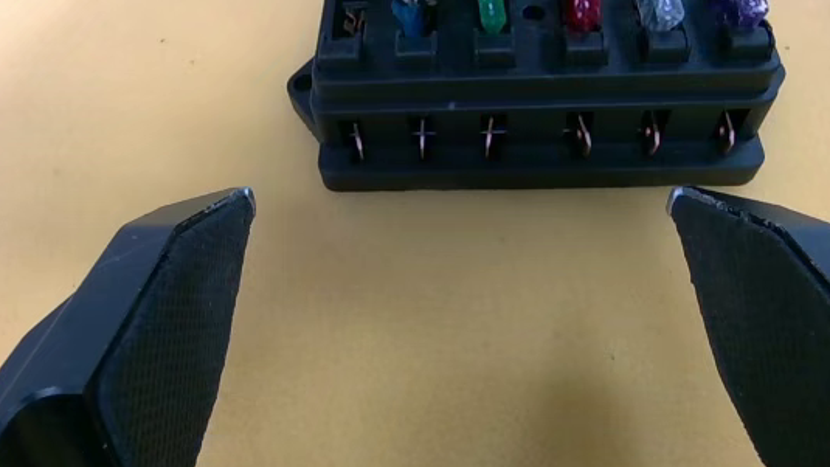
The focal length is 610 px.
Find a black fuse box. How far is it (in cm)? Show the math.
Location: (534, 106)
Endpoints: (295, 73), (780, 64)
Apparent span = √((780 − 295)² + (73 − 64)²) = 485 px
Real span ≈ 10.5 cm
Distance from the camera = focal length × real span ÷ apparent span = 610 × 10.5 ÷ 485 = 13.2 cm
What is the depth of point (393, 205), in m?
0.14
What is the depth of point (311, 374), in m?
0.11
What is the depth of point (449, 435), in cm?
10.6
